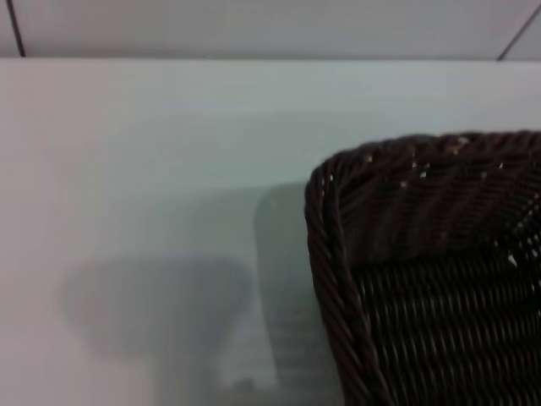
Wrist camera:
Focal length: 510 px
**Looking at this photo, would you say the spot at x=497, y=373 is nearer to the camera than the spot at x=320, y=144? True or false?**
true

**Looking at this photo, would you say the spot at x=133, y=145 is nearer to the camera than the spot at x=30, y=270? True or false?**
false

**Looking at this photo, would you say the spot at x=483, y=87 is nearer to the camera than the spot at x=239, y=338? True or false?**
false

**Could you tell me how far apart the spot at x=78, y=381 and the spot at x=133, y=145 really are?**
16.8 centimetres

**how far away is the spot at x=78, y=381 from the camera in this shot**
30.5 centimetres

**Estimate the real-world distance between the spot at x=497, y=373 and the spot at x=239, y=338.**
17.5 centimetres

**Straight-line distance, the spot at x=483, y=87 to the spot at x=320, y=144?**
18.0 centimetres

